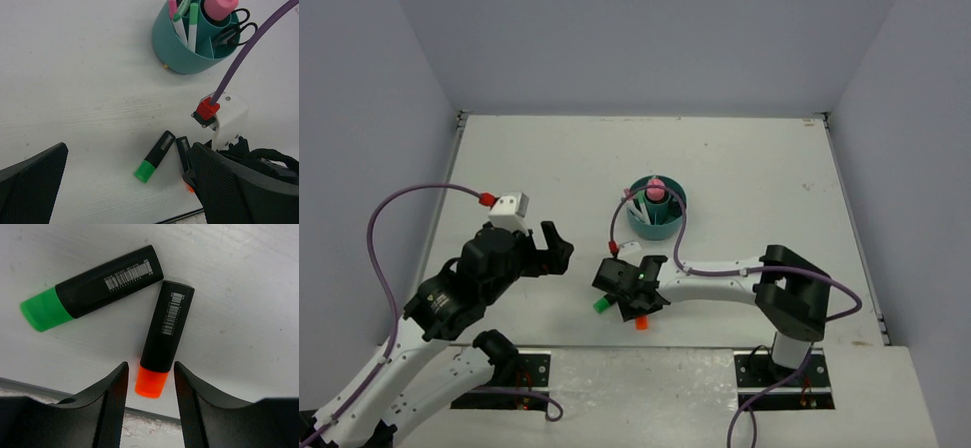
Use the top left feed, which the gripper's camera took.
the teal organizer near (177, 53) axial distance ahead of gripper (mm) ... 242
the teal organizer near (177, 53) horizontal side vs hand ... right
